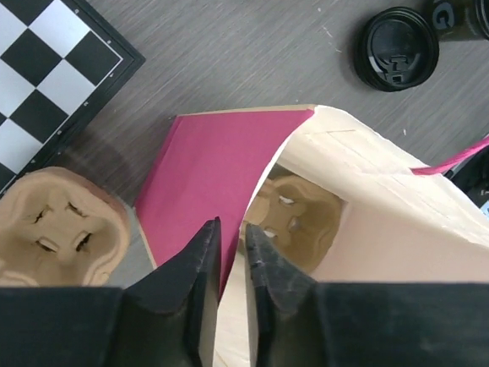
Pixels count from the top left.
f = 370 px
Query: Which object has the greater depth, the checkerboard @ (7, 63) or the black lid @ (397, 42)?
Result: black lid
Query: How far is the black lid @ (397, 42) from the checkerboard @ (7, 63), in cm?
Result: 40.4
Query: the black lid @ (397, 42), width
Answer in cm.
Result: 10.2
